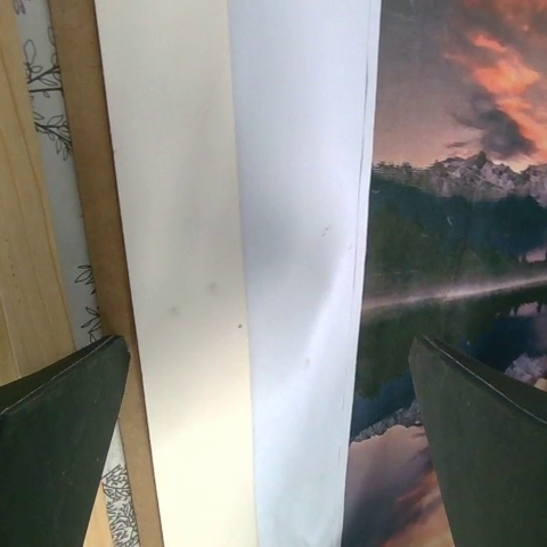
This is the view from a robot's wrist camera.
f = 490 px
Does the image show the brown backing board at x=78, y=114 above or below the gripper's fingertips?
Above.

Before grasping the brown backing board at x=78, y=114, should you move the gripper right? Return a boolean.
False

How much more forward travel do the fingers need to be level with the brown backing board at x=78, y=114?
3.8 centimeters.

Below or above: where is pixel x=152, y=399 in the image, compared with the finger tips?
Below.

